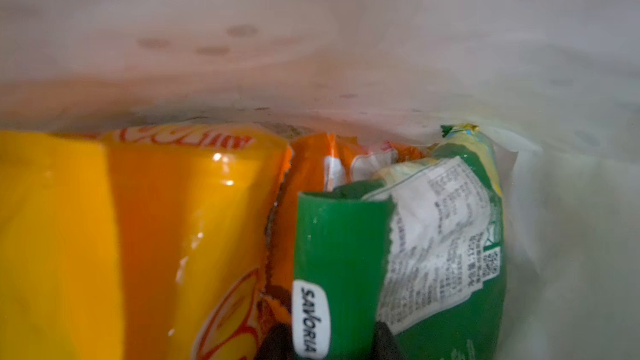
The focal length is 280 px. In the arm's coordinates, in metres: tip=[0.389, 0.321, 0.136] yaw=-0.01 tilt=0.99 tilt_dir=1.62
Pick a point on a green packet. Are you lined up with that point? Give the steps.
Green packet: pixel (340, 246)
Where the gripper would land if lowered vertically: (323, 339)
Gap right in the picture ~ 0.008 m
Gap up in the picture ~ 0.020 m
Picture right, in the arm's axes = (cos(yaw), sin(yaw)) = (cos(-0.01), sin(-0.01)) = (1.000, -0.010)
Picture up, in the arm's axes = (-sin(yaw), cos(yaw)) = (0.010, 1.000)
Move = gap right * picture right + gap up * picture up = 0.008 * (1.000, -0.010) + 0.020 * (0.010, 1.000) = (0.008, 0.020) m
Goal = tip + move = (0.389, 0.321) + (0.008, 0.020) = (0.397, 0.341) m
Length of the move = sqrt(0.008**2 + 0.020**2) = 0.022 m
Lined up (within 0.02 m)? 0.022 >= 0.02, so no
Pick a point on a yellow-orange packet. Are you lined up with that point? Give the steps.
Yellow-orange packet: pixel (110, 255)
Where the gripper would land if lowered vertically: (323, 339)
Gap right in the picture ~ -0.044 m
Gap up in the picture ~ 0.016 m
Picture right, in the arm's axes = (cos(yaw), sin(yaw)) = (cos(-0.01), sin(-0.01)) = (1.000, -0.010)
Picture up, in the arm's axes = (-sin(yaw), cos(yaw)) = (0.010, 1.000)
Move = gap right * picture right + gap up * picture up = -0.044 * (1.000, -0.010) + 0.016 * (0.010, 1.000) = (-0.044, 0.016) m
Goal = tip + move = (0.389, 0.321) + (-0.044, 0.016) = (0.345, 0.337) m
Length of the move = sqrt((-0.044)**2 + 0.016**2) = 0.047 m
Lined up (within 0.02 m)? 0.047 >= 0.02, so no
